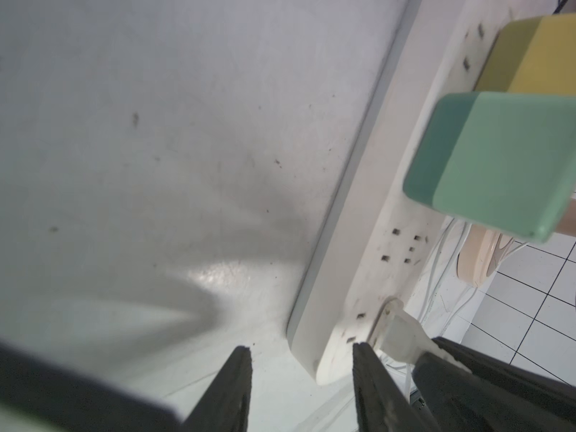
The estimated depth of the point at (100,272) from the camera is 2.7 in.
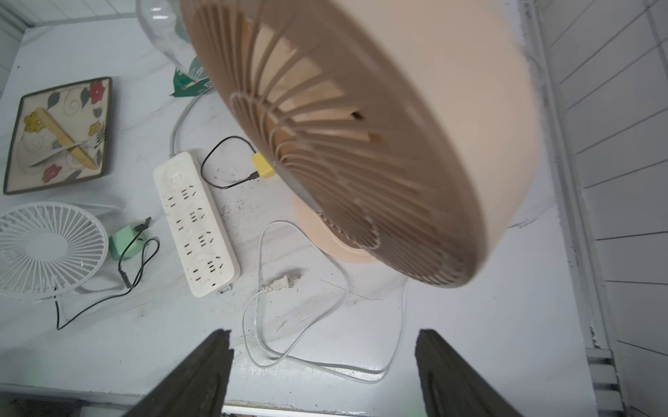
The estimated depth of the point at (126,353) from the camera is 14.6 in.
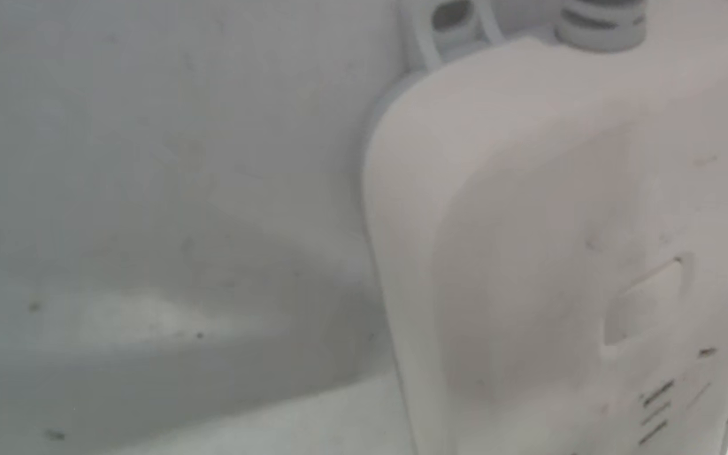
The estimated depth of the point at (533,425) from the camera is 4.1 in.
